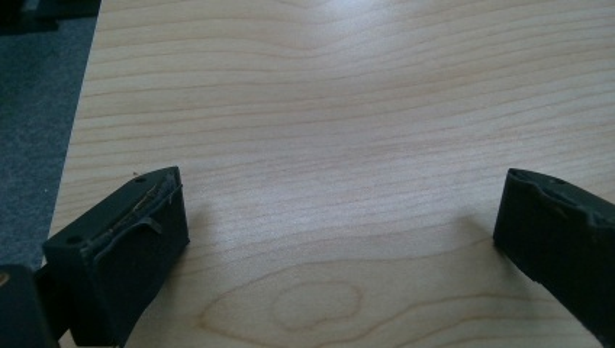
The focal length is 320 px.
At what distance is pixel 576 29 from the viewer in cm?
13.4

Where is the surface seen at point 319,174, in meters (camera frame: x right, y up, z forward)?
(0.004, 0.000, 0.110)

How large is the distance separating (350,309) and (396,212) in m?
0.03

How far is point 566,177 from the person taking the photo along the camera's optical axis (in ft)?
0.35

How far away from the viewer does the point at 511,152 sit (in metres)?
0.11

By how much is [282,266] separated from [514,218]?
0.216 feet

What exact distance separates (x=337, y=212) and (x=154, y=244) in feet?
0.18

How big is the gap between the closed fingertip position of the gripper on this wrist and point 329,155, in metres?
0.009

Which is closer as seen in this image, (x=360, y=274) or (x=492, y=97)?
(x=360, y=274)

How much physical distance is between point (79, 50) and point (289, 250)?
1.15m

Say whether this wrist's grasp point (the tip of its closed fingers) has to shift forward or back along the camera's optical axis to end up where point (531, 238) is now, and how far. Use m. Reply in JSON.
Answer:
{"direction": "back", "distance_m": 0.037}

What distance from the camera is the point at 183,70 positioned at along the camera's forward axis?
5.14 inches

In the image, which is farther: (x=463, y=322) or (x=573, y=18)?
(x=573, y=18)

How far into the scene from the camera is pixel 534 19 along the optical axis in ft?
0.45

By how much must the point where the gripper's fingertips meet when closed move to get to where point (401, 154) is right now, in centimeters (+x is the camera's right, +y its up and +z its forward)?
(2.4, 0.9, 0.1)

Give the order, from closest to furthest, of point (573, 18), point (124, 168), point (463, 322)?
point (463, 322) → point (124, 168) → point (573, 18)

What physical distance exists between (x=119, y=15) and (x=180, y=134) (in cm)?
7.5

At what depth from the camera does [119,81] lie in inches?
5.07

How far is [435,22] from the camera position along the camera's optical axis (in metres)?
0.14

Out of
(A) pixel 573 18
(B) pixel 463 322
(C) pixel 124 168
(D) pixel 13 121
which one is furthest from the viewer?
(D) pixel 13 121

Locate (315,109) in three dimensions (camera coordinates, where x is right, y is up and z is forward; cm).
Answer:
(0.3, 2.5, 12.1)

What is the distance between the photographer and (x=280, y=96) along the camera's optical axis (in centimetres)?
12.4

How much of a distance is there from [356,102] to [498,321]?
86mm

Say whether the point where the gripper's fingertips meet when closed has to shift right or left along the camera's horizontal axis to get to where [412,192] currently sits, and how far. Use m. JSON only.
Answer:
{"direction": "right", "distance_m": 0.026}

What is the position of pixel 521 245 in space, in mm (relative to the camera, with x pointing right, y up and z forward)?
(53, -18, 78)

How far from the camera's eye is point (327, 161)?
11.2 cm
